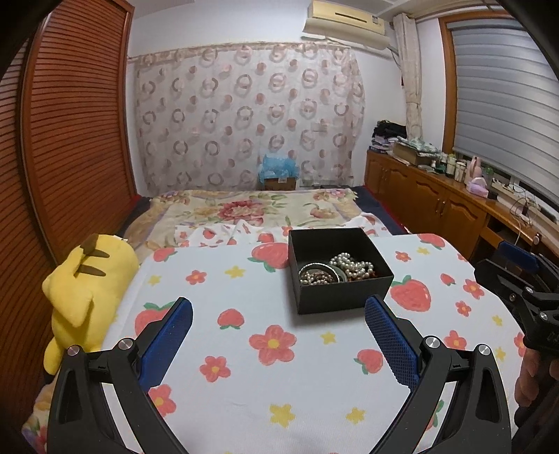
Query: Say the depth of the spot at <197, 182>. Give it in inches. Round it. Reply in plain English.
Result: In camera coordinates, the spot at <197, 182> has a depth of 79 in.
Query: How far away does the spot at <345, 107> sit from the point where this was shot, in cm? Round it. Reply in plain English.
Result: From the viewpoint of this photo, the spot at <345, 107> is 178 cm away.
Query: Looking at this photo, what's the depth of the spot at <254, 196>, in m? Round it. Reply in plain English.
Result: The spot at <254, 196> lies at roughly 1.36 m from the camera.
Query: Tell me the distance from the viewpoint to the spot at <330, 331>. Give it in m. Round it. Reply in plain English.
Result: From the lens, the spot at <330, 331> is about 0.25 m away.
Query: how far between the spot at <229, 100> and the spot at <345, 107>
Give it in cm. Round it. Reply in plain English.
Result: The real-world distance between the spot at <229, 100> and the spot at <345, 107> is approximately 113 cm.
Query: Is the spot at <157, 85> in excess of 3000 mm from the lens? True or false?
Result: false
